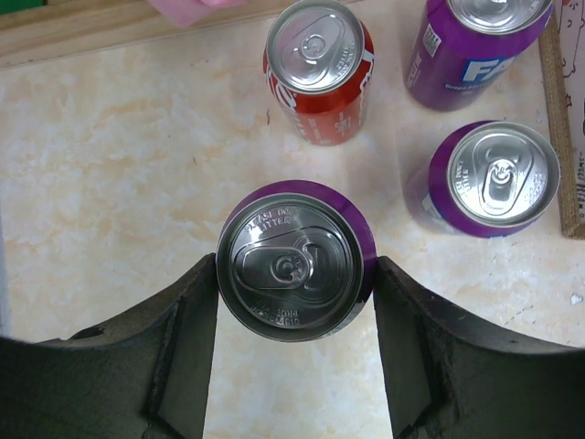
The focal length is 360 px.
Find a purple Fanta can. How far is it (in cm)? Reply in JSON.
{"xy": [470, 40], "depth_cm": 19.0}
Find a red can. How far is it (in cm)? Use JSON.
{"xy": [320, 48], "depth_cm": 19.4}
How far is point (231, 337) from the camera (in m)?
0.32
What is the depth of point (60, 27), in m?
0.31
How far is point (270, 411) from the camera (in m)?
0.31
